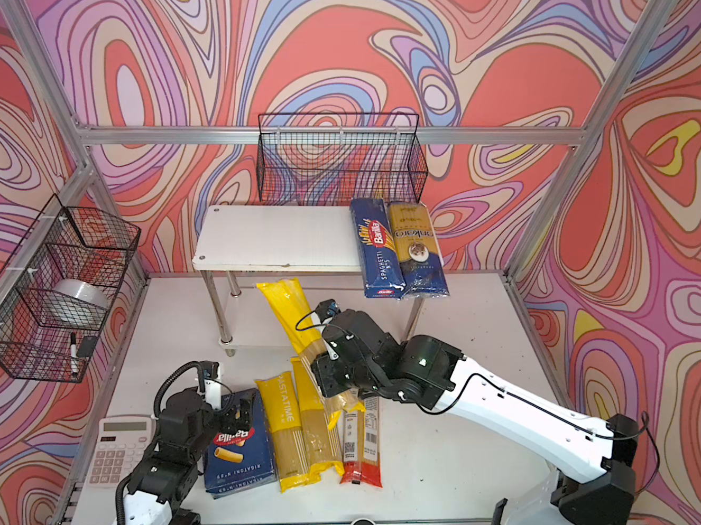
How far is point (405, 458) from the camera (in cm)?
87.1
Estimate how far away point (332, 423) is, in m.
0.66
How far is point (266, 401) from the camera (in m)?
0.94
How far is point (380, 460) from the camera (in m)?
0.86
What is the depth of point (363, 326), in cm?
49.6
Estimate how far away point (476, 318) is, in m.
1.13
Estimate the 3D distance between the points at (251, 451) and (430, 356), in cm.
48.5
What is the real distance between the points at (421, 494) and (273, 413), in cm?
36.9
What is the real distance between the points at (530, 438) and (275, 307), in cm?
45.0
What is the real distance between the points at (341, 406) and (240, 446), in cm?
28.5
